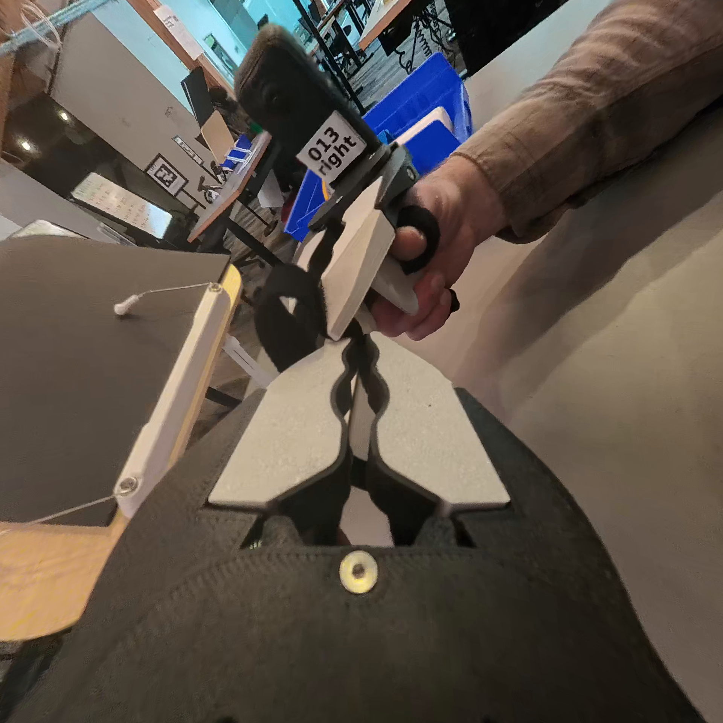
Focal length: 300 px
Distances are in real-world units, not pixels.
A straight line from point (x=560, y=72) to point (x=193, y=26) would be 7.561 meters long.
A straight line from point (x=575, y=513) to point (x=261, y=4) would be 7.593 meters long.
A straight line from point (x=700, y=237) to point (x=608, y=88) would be 0.124 meters long.
